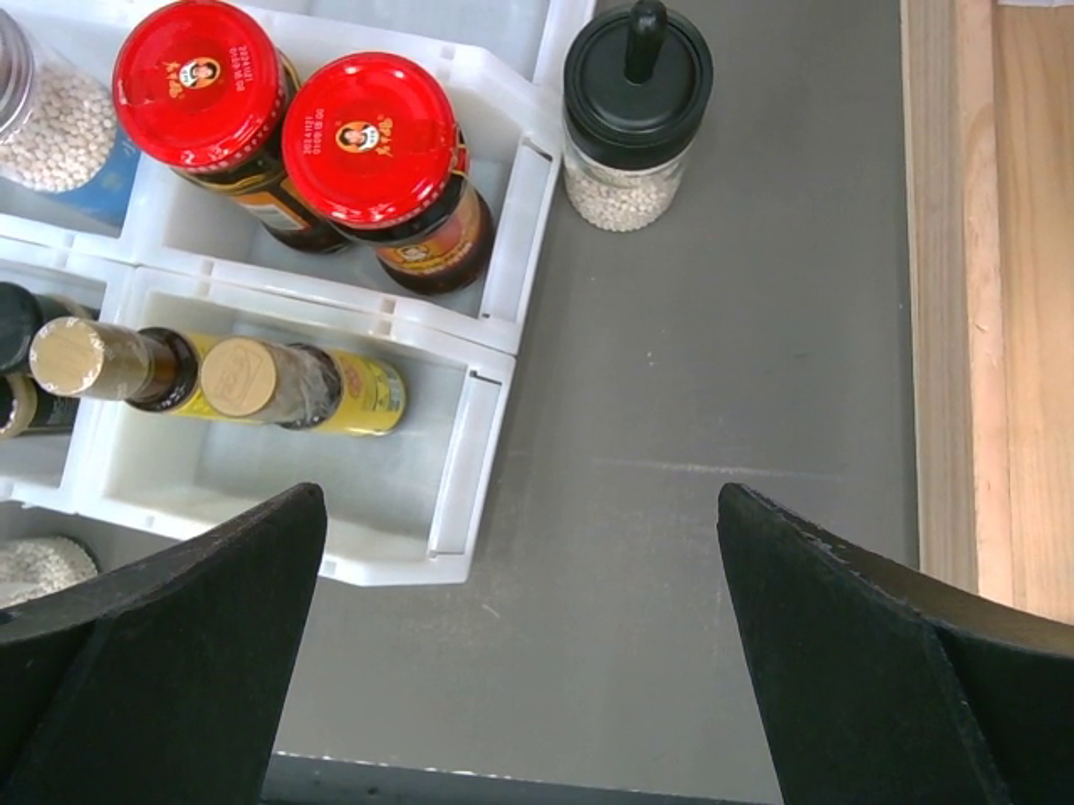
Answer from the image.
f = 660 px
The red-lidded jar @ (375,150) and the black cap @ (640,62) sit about 10.6 cm from each other.
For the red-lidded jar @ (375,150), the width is 6.1 cm.
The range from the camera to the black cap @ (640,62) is 25.0 cm.
